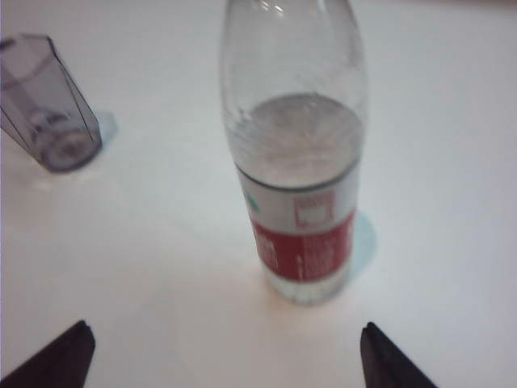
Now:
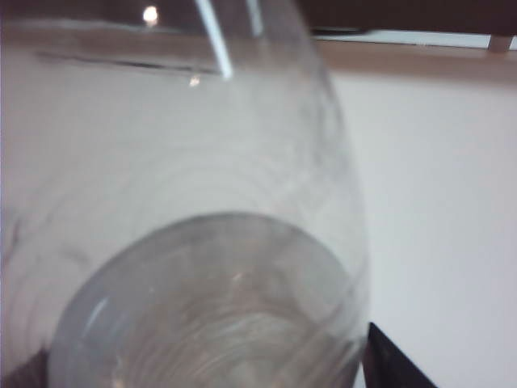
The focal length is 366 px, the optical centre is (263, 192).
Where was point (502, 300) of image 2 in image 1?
[468, 174]
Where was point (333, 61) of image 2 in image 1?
out of view
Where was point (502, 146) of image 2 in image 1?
[495, 66]
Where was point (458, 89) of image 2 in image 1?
[469, 15]
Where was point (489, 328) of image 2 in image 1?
[455, 190]
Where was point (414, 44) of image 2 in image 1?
out of view
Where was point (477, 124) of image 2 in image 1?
[479, 47]
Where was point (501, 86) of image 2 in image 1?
[507, 14]
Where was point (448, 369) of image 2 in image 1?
[423, 211]
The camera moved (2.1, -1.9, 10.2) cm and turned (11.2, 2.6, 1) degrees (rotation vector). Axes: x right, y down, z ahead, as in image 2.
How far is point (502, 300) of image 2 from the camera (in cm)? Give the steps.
Match in image 1: (468, 174)
Lens distortion: small
Corrected for the turn = (468, 174) rotated by (-11.2, -2.6, -1) degrees = (449, 242)
Disparity in y = 242 - 300 = -58 px
Pixels from centre = 242 - 192 = 50 px
Depth = (focal length × move down - pixels from centre × move ahead) / disparity = (366 × (-1.9) - 50 × 10.2) / (-58) = (-695.4 - 510) / (-58) = -1205.4 / (-58) = 20.8 cm
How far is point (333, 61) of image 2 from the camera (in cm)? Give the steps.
Match in image 1: out of view, so can't triangulate
Estimated depth ≈ 48.3 cm
